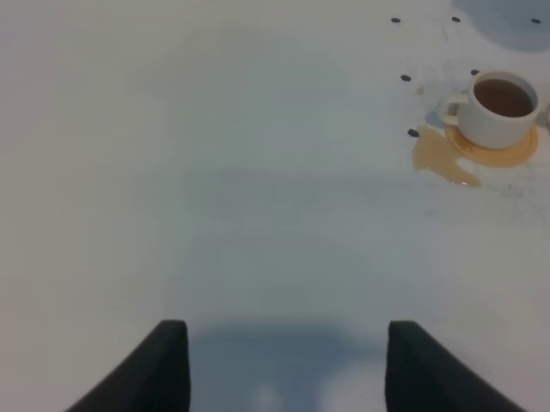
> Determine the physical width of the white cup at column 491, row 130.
5.0 centimetres
